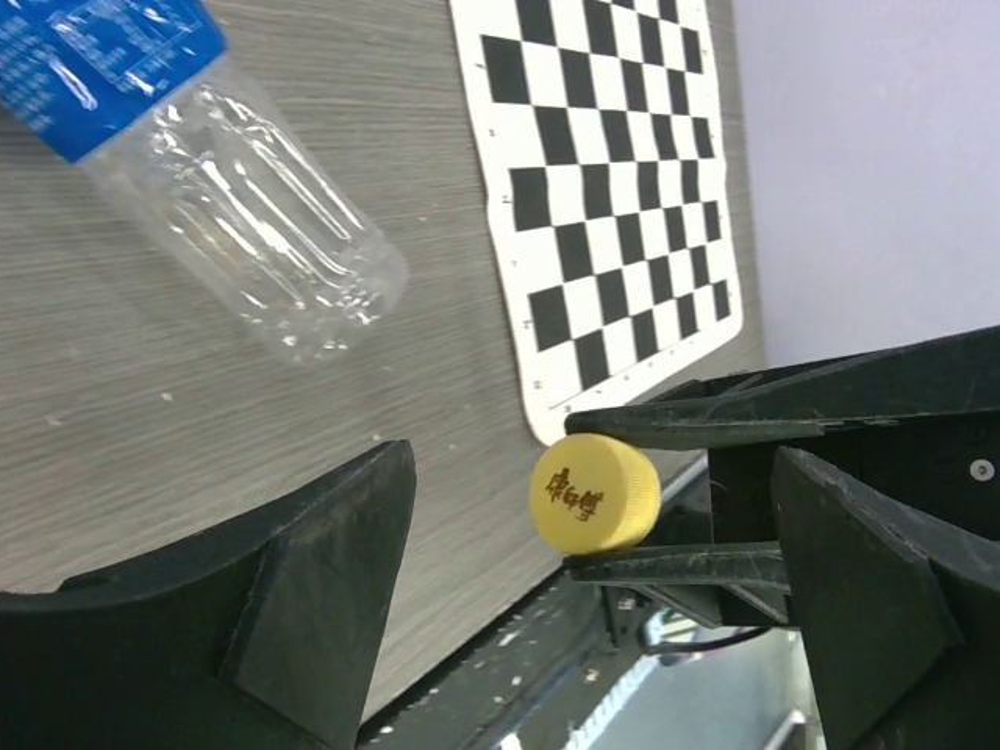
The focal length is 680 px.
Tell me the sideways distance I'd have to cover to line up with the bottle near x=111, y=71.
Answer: 130mm left
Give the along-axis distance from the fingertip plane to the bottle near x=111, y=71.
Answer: 99mm
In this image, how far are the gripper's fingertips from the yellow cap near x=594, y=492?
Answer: 9mm
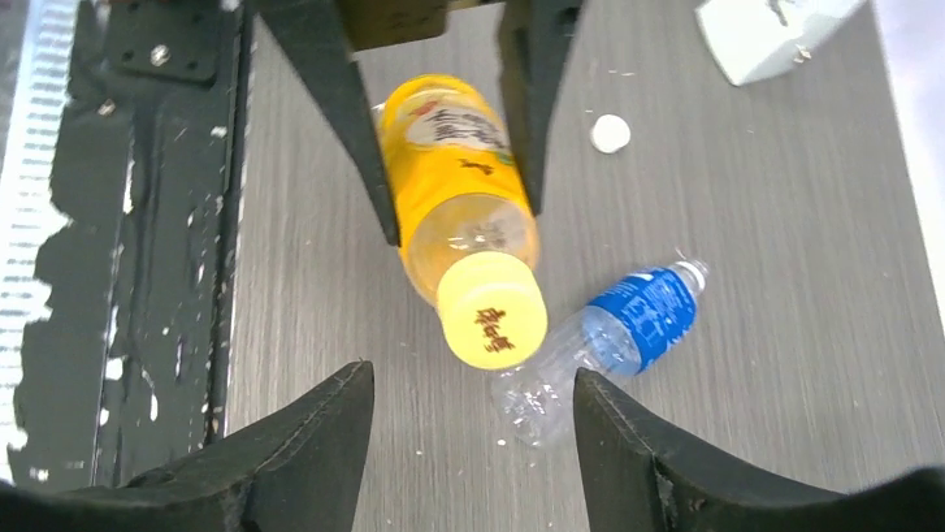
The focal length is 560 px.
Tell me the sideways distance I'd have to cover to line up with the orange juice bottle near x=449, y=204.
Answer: 8mm left
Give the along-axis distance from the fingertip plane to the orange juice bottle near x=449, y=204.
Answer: 65mm
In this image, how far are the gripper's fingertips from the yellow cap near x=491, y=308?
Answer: 20mm
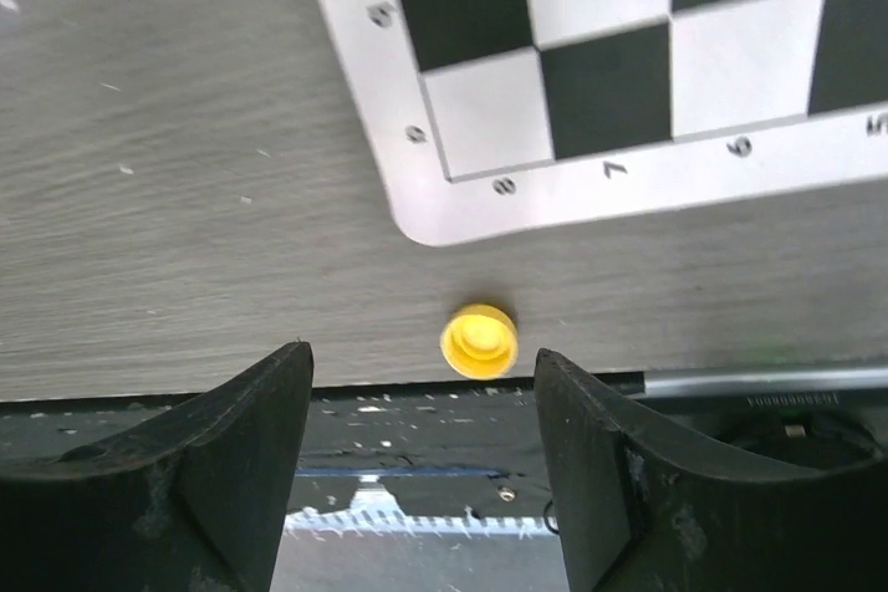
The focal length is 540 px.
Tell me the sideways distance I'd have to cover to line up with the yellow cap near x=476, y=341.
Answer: 22mm right
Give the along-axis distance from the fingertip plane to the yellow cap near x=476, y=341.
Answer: 50mm
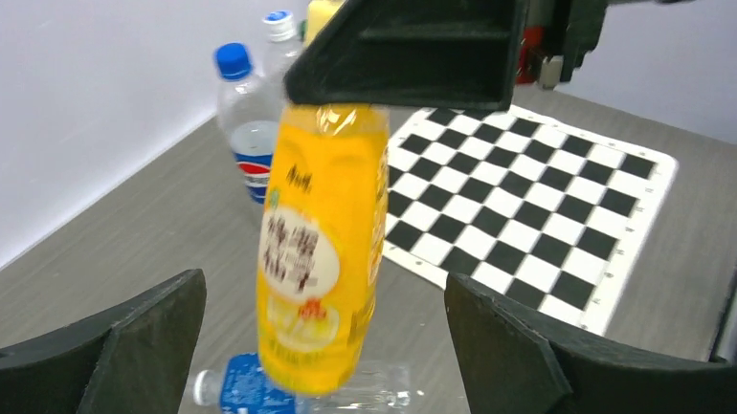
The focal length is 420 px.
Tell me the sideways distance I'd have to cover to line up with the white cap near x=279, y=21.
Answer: 50mm left
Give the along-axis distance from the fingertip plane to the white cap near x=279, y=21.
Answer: 364mm
